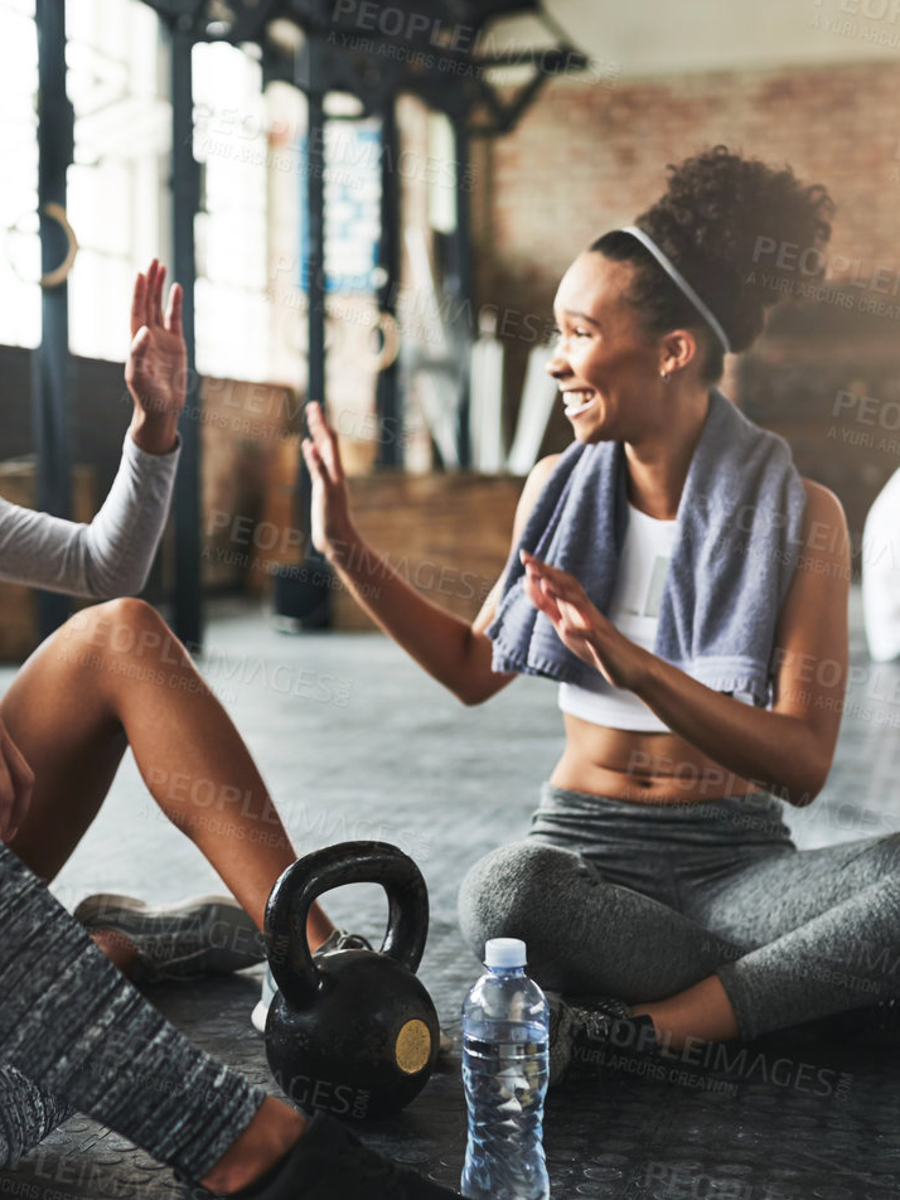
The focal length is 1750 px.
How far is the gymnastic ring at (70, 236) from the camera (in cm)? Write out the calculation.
Edges: (59, 203), (55, 286)
Actual span ≈ 29.5 cm
Span in the image = √((59 − 55)² + (286 − 203)²) = 83 px
Depth = focal length × actual span ÷ span in the image = 1750 × 29.5 ÷ 83 = 622.0 cm
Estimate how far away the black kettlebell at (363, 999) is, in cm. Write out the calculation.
Edges: (354, 840), (354, 1120)
Actual span ≈ 27.8 cm
Span in the image = 1120 − 840 = 280 px
Depth = focal length × actual span ÷ span in the image = 1750 × 27.8 ÷ 280 = 173.8 cm
